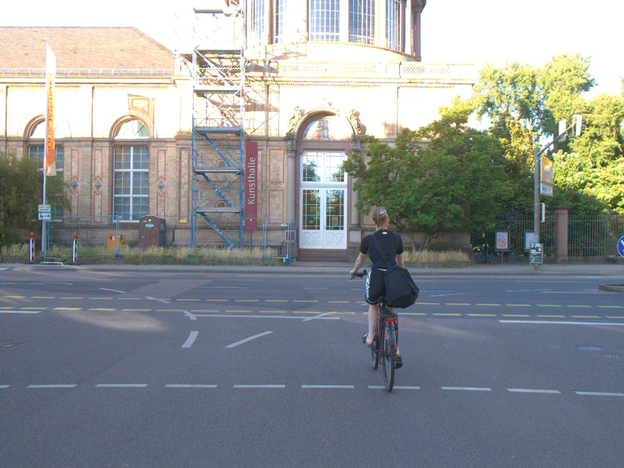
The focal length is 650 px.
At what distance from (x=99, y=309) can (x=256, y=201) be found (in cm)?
1958

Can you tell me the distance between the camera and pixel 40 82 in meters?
37.3

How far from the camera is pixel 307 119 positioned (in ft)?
119

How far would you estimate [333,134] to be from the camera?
36.2m

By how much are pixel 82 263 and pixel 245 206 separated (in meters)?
8.19

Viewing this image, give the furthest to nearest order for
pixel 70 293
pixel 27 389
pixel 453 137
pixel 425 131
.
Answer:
pixel 425 131
pixel 453 137
pixel 70 293
pixel 27 389

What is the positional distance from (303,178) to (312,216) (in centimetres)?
209

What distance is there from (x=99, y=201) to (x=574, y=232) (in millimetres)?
27775

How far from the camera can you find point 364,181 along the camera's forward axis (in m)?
33.0

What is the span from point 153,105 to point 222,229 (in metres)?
7.90

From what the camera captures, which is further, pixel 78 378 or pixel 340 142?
pixel 340 142

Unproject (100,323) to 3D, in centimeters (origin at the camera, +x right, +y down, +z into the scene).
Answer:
(-370, 149, 1158)

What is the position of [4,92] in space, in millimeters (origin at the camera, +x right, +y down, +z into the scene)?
(-17483, -7674, 37737)

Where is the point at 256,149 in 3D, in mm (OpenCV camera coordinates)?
(-2775, -4059, 32849)

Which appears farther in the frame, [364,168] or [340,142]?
[340,142]

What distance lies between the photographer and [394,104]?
3601cm

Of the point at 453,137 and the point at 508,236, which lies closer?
the point at 453,137

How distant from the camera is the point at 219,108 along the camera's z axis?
36.3 meters

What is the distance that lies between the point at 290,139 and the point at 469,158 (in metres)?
9.92

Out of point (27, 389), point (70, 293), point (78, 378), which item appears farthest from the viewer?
point (70, 293)

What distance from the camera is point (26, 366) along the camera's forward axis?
788cm

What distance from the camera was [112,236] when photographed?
36.6 m

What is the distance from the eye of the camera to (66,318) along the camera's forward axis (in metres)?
12.2
